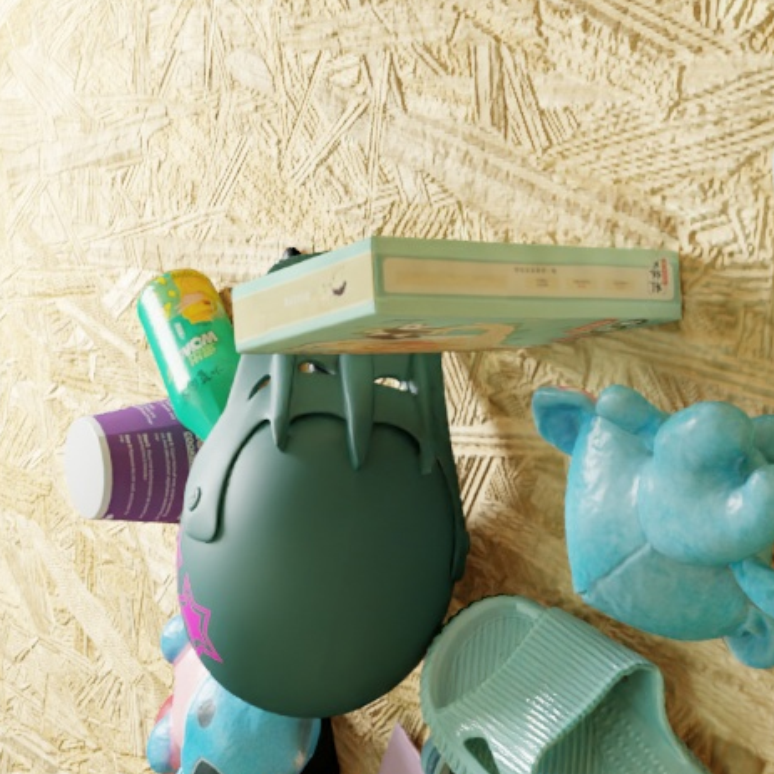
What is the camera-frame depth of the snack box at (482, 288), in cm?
81.1
